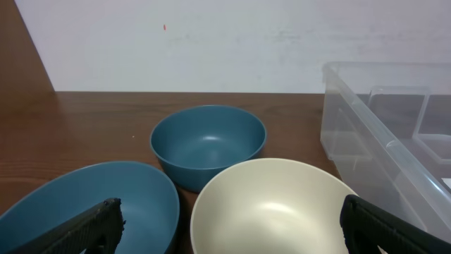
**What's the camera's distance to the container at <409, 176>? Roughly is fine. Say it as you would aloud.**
Sixteen centimetres.

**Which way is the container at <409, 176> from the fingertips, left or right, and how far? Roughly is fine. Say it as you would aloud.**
Thirteen centimetres right.

